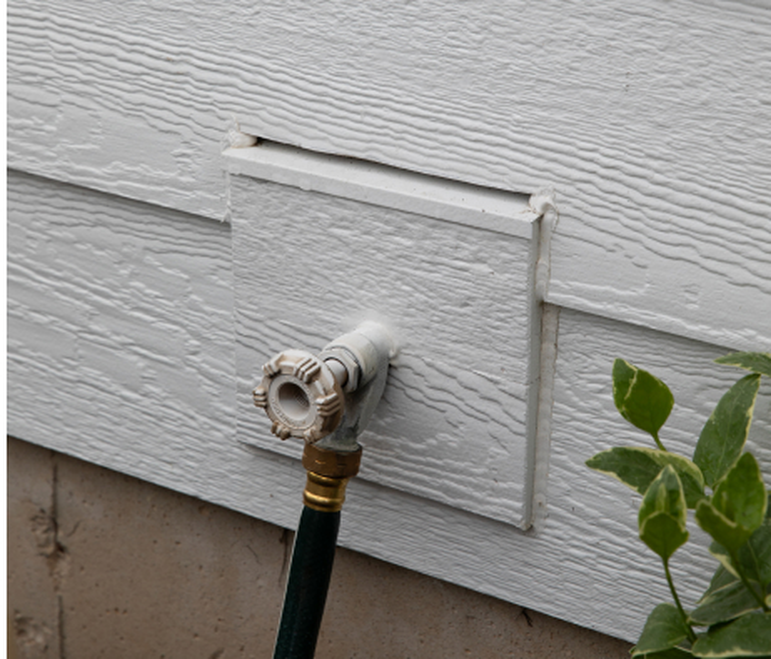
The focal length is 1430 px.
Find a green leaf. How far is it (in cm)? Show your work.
Position in the image: (648, 469)
Edge pixels: (591, 457), (703, 482)
Apparent size = sqrt((703 - 591)^2 + (482 - 457)^2) = 115 px
Actual size ≈ 5.8 cm
Distance from the camera = focal length * actual size / apparent size = 1430 * 5.8 / 115 = 72.1 cm
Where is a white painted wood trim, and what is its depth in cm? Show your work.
Position in the image: (384, 186)
Edge pixels: (224, 152), (534, 219)
Apparent size = sqrt((534 - 224)^2 + (219 - 152)^2) = 317 px
Actual size ≈ 18.9 cm
Distance from the camera = focal length * actual size / apparent size = 1430 * 18.9 / 317 = 85.3 cm
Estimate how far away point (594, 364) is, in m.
0.848
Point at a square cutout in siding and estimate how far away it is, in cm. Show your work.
Position in the image: (413, 289)
Edge pixels: (259, 145), (529, 523)
Apparent size = sqrt((529 - 259)^2 + (523 - 145)^2) = 465 px
Actual size ≈ 28.4 cm
Distance from the camera = focal length * actual size / apparent size = 1430 * 28.4 / 465 = 87.3 cm
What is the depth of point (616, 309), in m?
0.818
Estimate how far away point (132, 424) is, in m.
1.051
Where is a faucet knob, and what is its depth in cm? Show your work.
Position in the image: (299, 396)
Edge pixels: (272, 357), (327, 434)
Apparent size = sqrt((327 - 272)^2 + (434 - 357)^2) = 95 px
Actual size ≈ 5.3 cm
Distance from the camera = focal length * actual size / apparent size = 1430 * 5.3 / 95 = 79.8 cm
